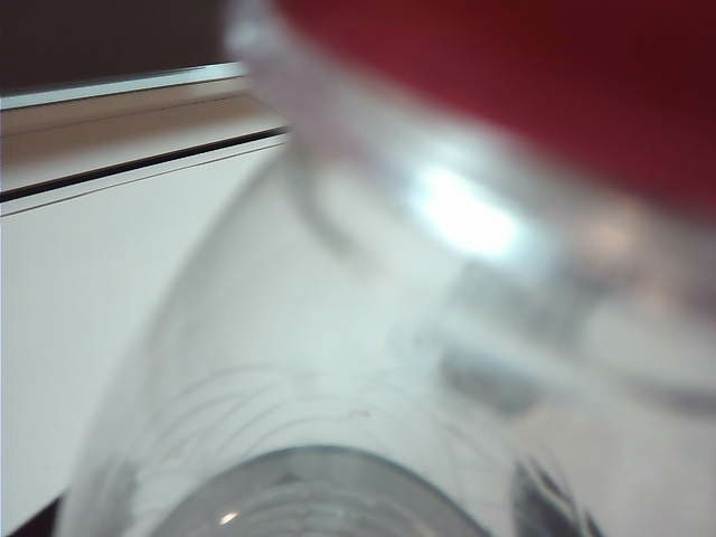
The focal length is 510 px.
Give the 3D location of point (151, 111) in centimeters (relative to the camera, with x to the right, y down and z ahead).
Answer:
(-20.6, -15.1, 48.7)

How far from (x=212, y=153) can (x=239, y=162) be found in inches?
1.06

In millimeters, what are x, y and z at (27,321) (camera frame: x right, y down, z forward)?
(-177, 27, 266)

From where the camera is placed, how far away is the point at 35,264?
30.0 cm

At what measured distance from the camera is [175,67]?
535mm

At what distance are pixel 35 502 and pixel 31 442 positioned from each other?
0.095 feet

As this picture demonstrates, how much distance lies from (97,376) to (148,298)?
59 mm

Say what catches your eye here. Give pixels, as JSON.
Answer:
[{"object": "bottle", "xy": [336, 335]}]

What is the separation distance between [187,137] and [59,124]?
10.3 cm

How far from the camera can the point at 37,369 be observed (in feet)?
0.80

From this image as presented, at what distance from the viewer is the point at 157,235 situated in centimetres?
34.1

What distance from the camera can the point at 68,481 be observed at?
206mm

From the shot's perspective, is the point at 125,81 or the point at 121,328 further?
the point at 125,81

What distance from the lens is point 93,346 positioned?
0.26 meters

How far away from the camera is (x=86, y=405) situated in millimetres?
234

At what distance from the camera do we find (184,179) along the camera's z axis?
402 mm

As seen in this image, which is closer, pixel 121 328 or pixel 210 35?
pixel 121 328
